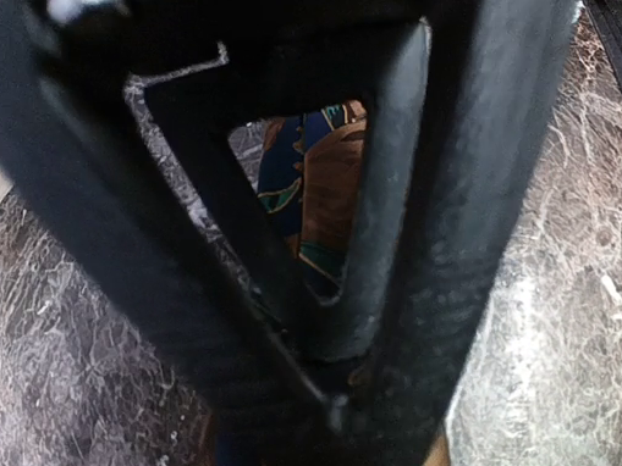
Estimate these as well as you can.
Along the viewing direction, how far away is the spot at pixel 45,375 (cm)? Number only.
11.8

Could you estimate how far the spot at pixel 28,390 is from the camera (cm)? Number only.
11.5

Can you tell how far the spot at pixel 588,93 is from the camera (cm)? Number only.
15.1

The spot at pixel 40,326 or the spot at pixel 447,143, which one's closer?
spot at pixel 447,143

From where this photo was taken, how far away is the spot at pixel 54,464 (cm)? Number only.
10.2

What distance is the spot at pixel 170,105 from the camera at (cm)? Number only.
8.9

